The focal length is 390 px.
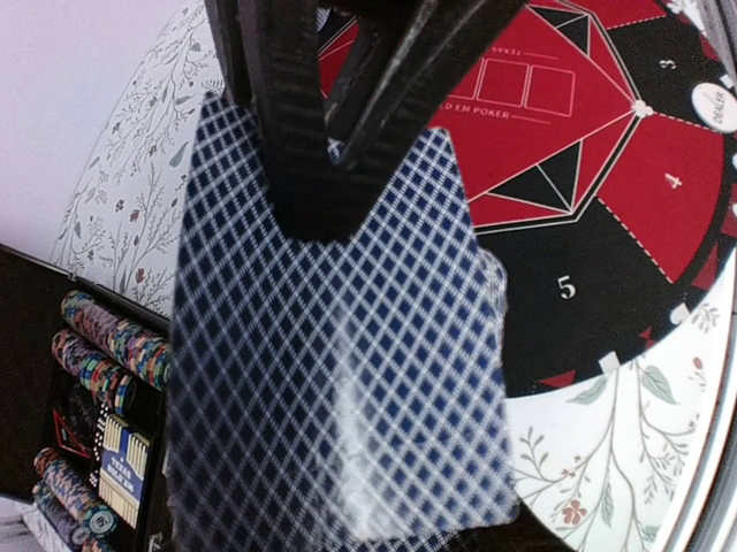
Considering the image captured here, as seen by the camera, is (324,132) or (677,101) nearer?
(324,132)

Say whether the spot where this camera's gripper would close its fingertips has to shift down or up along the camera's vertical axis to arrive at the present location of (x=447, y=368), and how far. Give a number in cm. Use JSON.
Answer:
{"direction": "up", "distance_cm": 3.5}

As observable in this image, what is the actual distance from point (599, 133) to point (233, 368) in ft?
0.915

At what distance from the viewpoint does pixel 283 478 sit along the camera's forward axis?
5.9 cm

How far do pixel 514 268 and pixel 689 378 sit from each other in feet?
0.454

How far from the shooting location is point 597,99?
23.9 centimetres

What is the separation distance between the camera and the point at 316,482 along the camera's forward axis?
0.061 metres

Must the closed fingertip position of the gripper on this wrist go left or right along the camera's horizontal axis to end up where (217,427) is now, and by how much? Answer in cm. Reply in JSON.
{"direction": "left", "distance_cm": 2.4}

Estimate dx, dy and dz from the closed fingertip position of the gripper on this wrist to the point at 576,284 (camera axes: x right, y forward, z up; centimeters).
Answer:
(13.0, 12.5, 4.3)

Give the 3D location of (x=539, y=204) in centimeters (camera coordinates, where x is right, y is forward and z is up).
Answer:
(11.4, 23.8, 4.4)

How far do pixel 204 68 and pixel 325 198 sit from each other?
43.7 cm

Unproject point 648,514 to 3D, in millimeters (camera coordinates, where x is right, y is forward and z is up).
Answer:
(175, 166, -151)

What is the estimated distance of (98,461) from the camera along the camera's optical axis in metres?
0.289

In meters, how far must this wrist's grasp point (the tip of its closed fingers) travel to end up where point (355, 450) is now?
0.037

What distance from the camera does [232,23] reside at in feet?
0.224

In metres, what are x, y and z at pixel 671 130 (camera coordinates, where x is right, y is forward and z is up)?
(0.224, 0.214, 0.103)

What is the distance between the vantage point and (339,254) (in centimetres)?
7.5

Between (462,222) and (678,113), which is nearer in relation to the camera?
(462,222)

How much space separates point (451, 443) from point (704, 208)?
263mm

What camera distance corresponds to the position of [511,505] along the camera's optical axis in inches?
2.45

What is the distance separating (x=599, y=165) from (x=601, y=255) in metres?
0.065

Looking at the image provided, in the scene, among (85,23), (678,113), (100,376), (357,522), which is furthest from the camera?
(85,23)

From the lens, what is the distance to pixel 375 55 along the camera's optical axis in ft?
0.267

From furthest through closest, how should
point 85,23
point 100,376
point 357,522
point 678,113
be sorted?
point 85,23 → point 100,376 → point 678,113 → point 357,522

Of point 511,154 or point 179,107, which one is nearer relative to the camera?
point 511,154

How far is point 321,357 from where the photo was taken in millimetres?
66
